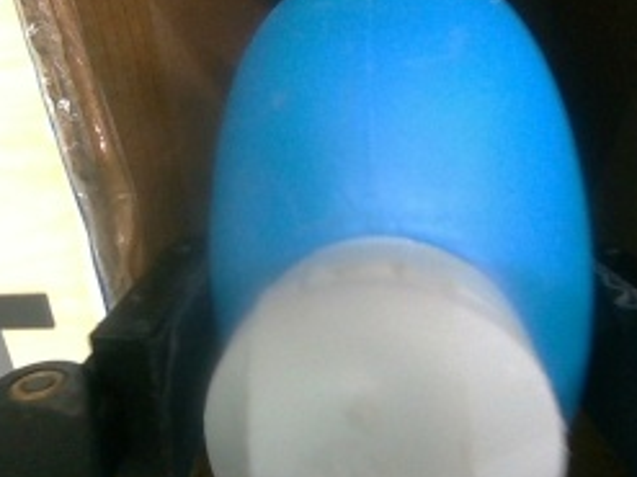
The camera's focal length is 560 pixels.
- What distance separates point <19, 153> from the camera? Tell me briefly.
- Around 28.9 centimetres.
- Next, the distance between point <630, 14> and point <413, 101>. Tell me briefly.
- They're about 8.2 centimetres apart.
- Which is farther from the spot the photo was taken from, point <630, 14> or point <150, 357>? Tell me briefly.
- Point <630, 14>, it's more distant.
- Tell me how far into the scene point <114, 388> sits, measured from the camera. Tell me briefly.
- It's 7.1 centimetres away.
- Any idea how far point <114, 388> is from point <19, 153>? Tell me briefly.
- Roughly 26.1 centimetres in a straight line.
- Camera-to-point <413, 101> range? Tell me briefly.
- The camera is 7.0 centimetres from point <413, 101>.
